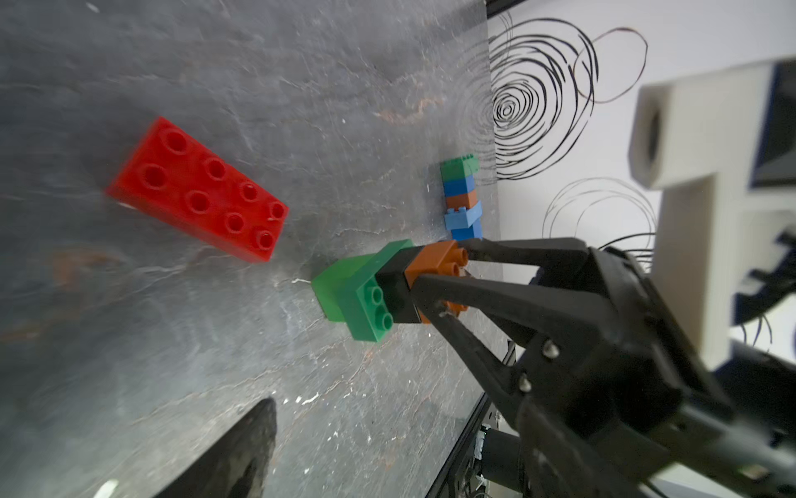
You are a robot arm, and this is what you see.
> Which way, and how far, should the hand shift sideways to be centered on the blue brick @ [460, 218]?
right by 8.5 centimetres
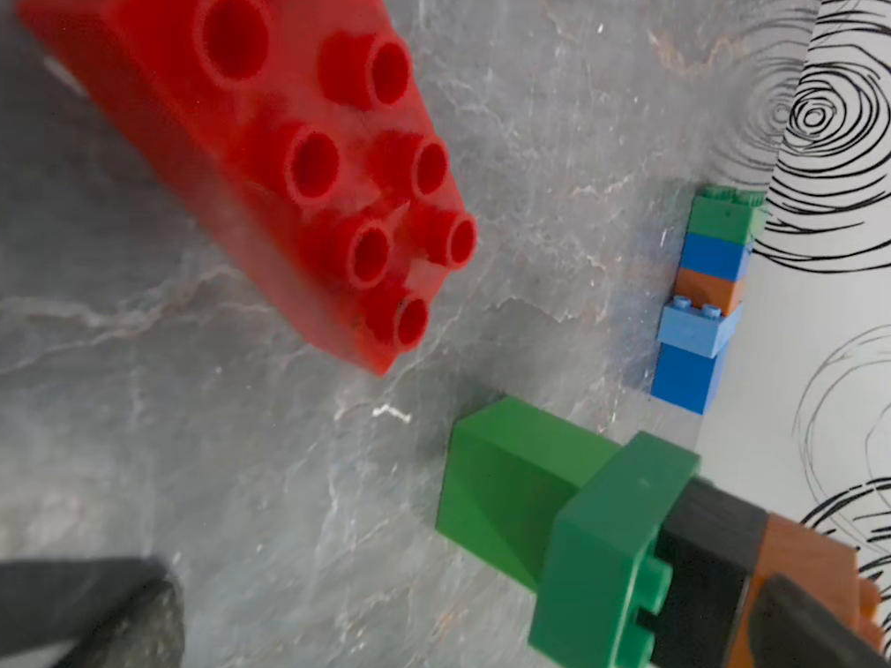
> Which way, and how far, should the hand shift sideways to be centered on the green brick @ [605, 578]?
right by 3.0 centimetres
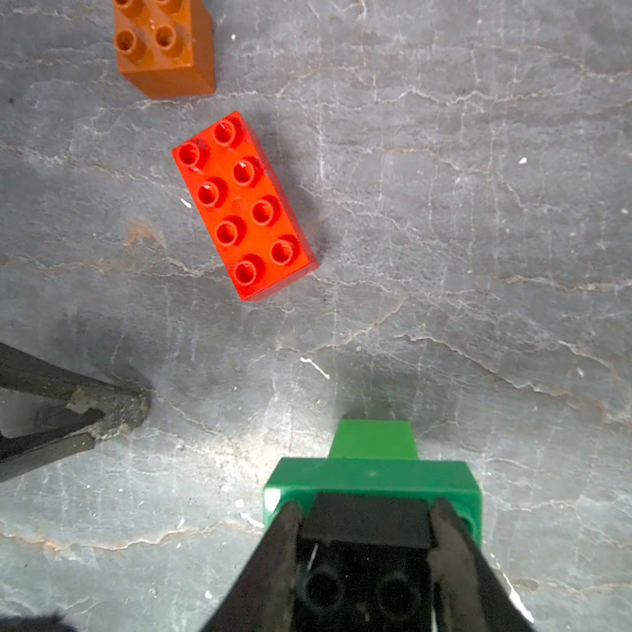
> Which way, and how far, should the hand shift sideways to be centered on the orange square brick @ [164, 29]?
left by 8.1 centimetres
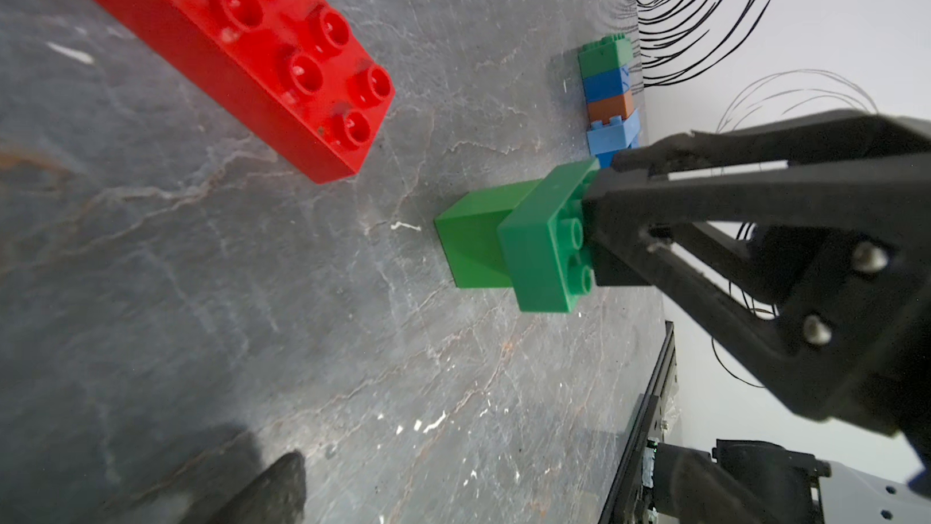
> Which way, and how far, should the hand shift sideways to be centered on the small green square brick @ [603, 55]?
right by 9.6 centimetres
